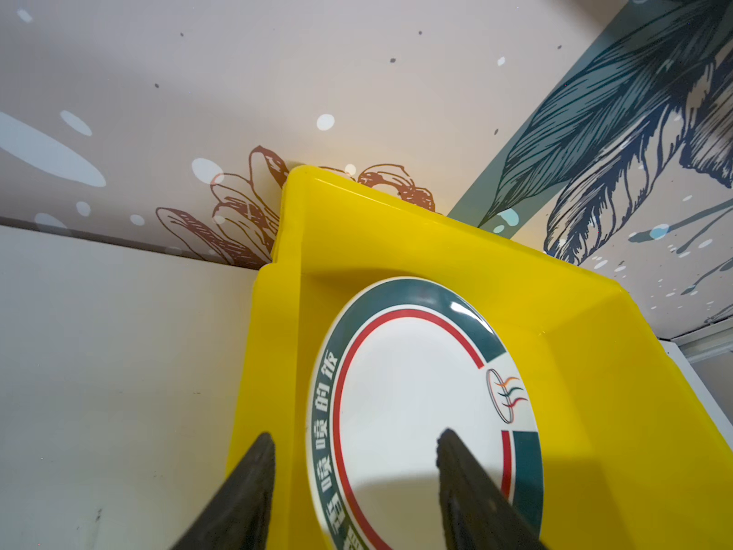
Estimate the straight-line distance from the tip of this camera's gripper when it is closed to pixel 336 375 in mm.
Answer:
100

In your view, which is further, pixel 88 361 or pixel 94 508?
pixel 88 361

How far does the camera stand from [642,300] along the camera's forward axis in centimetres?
47.5

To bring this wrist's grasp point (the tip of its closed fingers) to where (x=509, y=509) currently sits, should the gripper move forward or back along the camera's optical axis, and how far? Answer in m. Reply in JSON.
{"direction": "back", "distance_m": 0.028}

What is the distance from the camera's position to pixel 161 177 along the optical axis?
7.76 inches

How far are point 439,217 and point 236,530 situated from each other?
208 mm

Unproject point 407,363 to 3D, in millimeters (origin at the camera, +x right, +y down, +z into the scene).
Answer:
(31, 63, 239)

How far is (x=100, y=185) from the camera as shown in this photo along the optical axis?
0.19m

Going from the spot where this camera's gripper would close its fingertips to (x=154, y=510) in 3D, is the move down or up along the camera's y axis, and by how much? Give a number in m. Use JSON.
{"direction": "down", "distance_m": 0.061}

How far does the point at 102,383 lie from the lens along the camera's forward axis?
168 mm

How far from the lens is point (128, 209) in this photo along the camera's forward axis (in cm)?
21.0

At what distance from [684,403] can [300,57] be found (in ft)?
1.27

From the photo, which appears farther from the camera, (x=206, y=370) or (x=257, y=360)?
(x=206, y=370)

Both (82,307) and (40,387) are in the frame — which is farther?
(82,307)

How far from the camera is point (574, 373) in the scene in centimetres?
35.1

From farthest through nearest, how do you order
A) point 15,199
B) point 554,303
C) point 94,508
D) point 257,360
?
point 554,303 > point 15,199 > point 94,508 > point 257,360

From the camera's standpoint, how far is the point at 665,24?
7.12 inches

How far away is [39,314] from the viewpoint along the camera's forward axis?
0.17 meters

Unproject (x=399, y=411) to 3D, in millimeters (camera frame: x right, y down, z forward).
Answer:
(23, 91, 224)

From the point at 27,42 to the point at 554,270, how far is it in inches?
14.79

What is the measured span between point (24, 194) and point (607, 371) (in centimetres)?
50.3

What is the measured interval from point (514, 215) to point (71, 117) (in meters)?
0.32

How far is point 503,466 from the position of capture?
0.776ft

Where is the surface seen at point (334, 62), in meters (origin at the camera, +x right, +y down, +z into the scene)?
(-0.018, -0.108, 0.165)

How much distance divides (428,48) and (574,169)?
165 millimetres

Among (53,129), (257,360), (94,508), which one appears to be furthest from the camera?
(53,129)

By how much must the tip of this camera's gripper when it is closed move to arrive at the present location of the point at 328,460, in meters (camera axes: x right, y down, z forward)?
(-0.016, 0.041, 0.067)
